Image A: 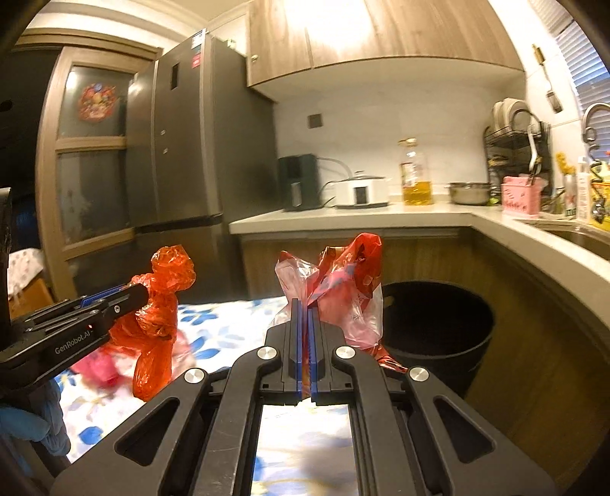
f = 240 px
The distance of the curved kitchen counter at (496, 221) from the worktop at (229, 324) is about 28.3 inches.
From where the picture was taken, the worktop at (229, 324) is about 18.7 inches away.
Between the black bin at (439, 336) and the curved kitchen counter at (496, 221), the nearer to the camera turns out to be the black bin.
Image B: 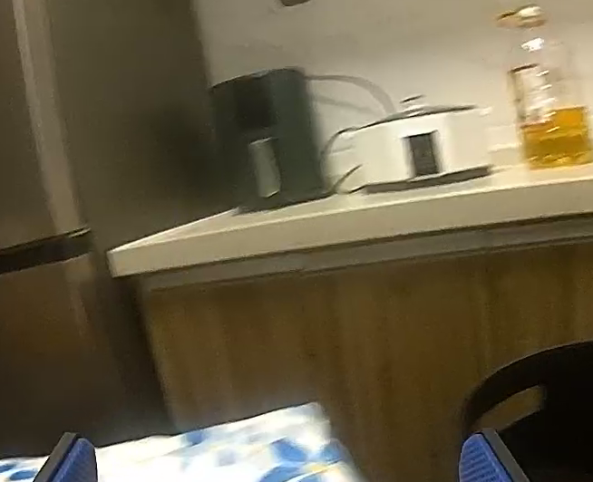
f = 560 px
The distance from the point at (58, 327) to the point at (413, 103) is 32.5 inches.
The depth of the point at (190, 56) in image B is 54.4 inches.
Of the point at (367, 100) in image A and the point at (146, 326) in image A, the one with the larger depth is the point at (367, 100) in image A.
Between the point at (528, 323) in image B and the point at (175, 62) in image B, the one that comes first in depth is the point at (528, 323) in image B.
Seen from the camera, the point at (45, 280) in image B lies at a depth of 35.4 inches.
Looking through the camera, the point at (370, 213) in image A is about 33.6 inches away.
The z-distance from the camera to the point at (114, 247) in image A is 42.8 inches.
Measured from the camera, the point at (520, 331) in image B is 31.5 inches away.
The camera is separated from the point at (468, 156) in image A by 41.4 inches.
